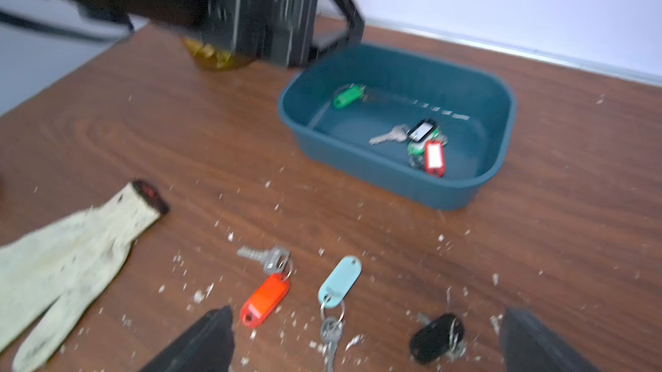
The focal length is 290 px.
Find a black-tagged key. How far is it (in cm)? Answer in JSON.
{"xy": [430, 342], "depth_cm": 24.2}
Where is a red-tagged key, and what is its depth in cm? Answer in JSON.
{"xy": [271, 292], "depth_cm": 27.3}
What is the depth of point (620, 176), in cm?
33.7
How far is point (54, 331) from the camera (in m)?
0.266
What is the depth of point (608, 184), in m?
0.331
